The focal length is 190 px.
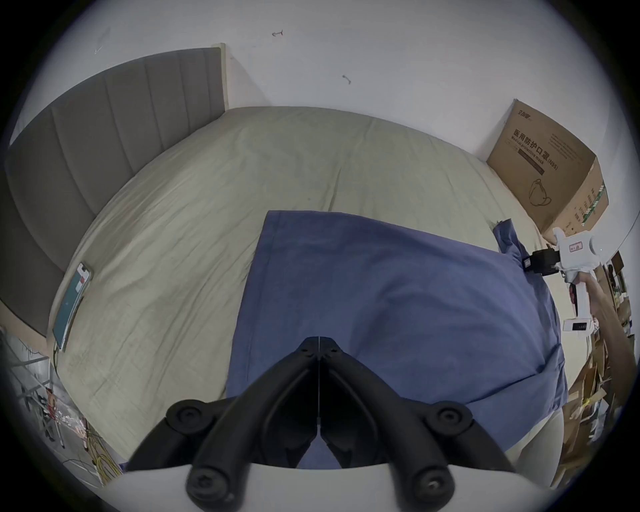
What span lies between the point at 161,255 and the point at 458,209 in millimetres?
544

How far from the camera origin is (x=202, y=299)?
0.178 meters

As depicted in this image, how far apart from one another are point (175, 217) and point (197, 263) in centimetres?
11.2

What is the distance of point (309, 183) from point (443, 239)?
245mm

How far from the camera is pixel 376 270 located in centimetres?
21.5

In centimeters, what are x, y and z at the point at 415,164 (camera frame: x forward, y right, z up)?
(42.7, 25.3, 24.7)

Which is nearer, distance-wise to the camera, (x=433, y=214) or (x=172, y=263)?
(x=172, y=263)

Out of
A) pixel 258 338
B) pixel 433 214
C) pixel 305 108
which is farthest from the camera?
pixel 305 108

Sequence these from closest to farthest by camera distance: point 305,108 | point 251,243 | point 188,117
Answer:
1. point 251,243
2. point 188,117
3. point 305,108

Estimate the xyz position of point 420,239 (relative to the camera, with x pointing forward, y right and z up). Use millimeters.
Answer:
(253, 147, 25)

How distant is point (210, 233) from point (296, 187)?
156mm

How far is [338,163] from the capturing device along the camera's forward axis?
1.203 ft

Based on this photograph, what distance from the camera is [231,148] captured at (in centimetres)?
38.3

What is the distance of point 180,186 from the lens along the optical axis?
287mm

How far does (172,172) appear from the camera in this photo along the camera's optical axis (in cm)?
31.8

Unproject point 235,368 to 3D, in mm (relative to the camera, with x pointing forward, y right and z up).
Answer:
(143, -78, -103)

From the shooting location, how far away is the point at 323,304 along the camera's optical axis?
189 millimetres

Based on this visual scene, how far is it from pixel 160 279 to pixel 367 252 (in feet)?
0.874

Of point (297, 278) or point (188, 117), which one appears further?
point (188, 117)

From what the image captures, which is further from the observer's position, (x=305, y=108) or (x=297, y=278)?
(x=305, y=108)

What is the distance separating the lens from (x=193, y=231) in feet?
0.750

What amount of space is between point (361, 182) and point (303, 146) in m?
0.188

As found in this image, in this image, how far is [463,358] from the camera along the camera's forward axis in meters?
0.155
